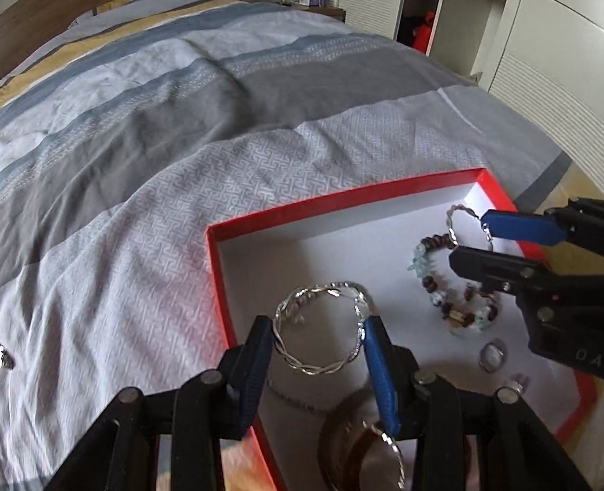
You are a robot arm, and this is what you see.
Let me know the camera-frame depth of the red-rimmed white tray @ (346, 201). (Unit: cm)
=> About 16.8 cm.
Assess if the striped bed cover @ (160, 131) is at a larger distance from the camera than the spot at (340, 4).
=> Nope.
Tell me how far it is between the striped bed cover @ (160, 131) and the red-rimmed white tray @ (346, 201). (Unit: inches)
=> About 8.5 in.
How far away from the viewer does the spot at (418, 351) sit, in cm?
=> About 15.2 cm.
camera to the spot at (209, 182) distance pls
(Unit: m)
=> About 0.210 m.
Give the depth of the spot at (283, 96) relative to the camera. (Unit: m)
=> About 0.293 m.
